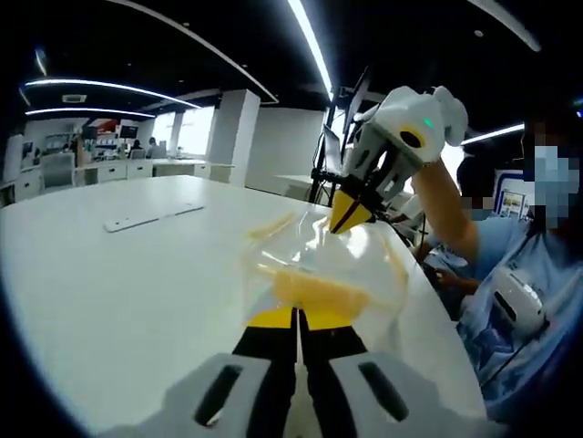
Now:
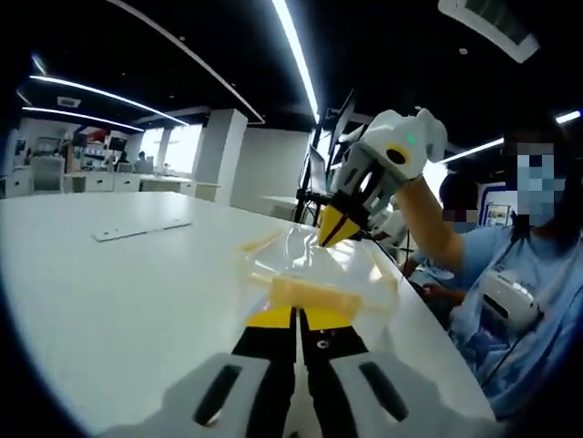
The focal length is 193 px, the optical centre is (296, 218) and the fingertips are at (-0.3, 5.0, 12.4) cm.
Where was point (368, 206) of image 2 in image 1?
[381, 191]
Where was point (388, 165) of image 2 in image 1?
[403, 147]
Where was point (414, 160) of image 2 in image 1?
[431, 143]
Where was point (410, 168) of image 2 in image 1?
[426, 152]
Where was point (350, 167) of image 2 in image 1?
[361, 149]
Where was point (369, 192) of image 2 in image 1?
[383, 175]
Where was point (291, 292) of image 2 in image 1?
[295, 286]
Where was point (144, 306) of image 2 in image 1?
[150, 298]
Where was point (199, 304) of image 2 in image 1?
[205, 295]
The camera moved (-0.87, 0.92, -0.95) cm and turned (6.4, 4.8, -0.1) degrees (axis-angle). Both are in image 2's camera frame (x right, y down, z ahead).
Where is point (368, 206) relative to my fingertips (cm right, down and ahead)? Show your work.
Same point in image 1: (381, 191)
Lens distortion: small
Without the rotation = (381, 191) rotated by (-6.4, -4.8, 0.1) degrees = (362, 213)
Parallax in y = 213 - 206 = 7 px, too small to triangulate
Depth by eye ~ 22.5 cm
Right of the camera ~ 8.8 cm
Down from the camera ~ -1.4 cm
Offset = (right, down, depth) - fingertips = (8.8, -1.4, 22.5) - (-0.3, 5.0, 12.4) = (9.1, -6.4, 10.1) cm
Would the fingertips close on that exact spot? no
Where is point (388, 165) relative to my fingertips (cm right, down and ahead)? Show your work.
Same point in image 1: (403, 147)
Lens distortion: too large to triangulate
Depth by eye ~ 19.9 cm
Right of the camera ~ 10.6 cm
Down from the camera ~ -6.1 cm
Offset = (right, down, depth) - fingertips = (10.6, -6.1, 19.9) - (-0.3, 5.0, 12.4) = (10.9, -11.1, 7.5) cm
Would the fingertips close on that exact spot? no
